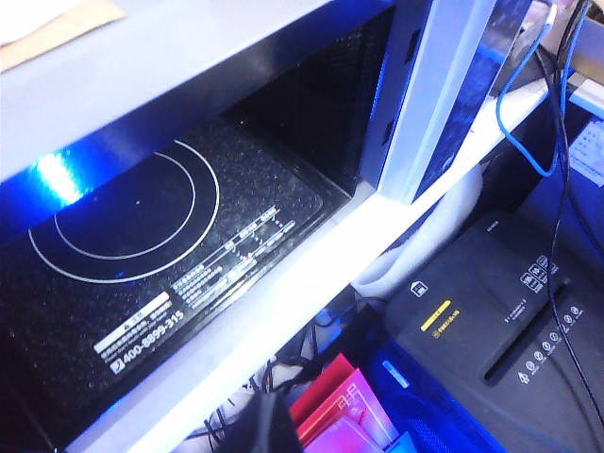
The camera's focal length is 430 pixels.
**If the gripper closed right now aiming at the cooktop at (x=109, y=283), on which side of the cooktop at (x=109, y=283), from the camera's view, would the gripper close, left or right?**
right

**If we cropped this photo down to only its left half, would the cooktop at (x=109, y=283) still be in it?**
yes

